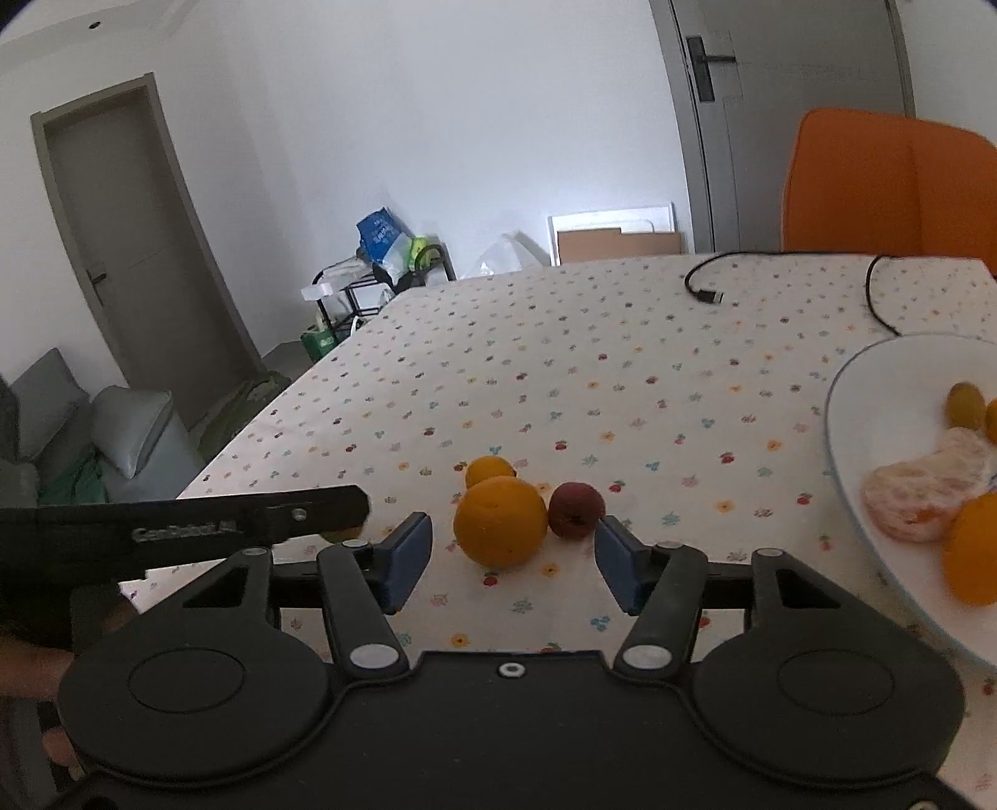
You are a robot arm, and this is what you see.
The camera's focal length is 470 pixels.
Let's figure out how wide the orange @ 500,521 is.
(1) 2.0 cm (2) 3.8 cm
Answer: (2) 3.8 cm
Taking depth into account, what's the distance between the plate @ 888,395 and the orange @ 500,521?
(1) 34.8 cm (2) 61.0 cm (3) 107.0 cm (4) 19.8 cm
Answer: (4) 19.8 cm
